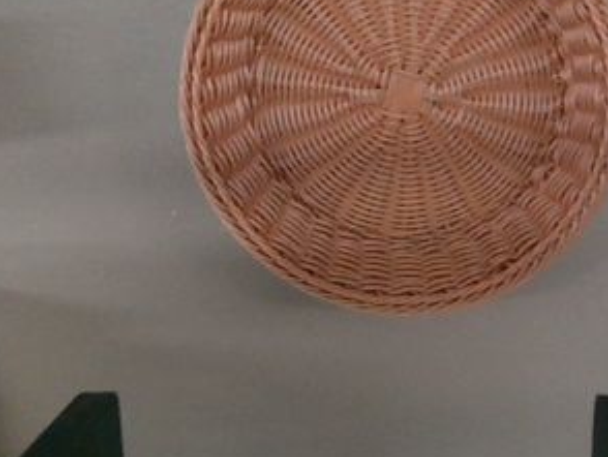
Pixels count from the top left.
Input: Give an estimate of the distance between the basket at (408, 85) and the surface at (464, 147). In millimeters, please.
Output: ~60 mm.
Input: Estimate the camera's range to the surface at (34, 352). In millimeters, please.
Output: ~668 mm.
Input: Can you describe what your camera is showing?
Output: A round, woven reddish-brown basket sits empty on a plain grey surface, with dark gripper tips at the bottom corners of the view.
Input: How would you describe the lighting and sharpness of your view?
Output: Dim, soft lighting; slightly blurry
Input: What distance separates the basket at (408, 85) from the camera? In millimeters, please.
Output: ~554 mm.
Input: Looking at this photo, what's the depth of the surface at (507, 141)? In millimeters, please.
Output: ~555 mm.
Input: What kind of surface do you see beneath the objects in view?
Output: A plain, smooth grey surface
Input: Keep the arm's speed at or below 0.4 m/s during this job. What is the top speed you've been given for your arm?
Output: 0.4 m/s
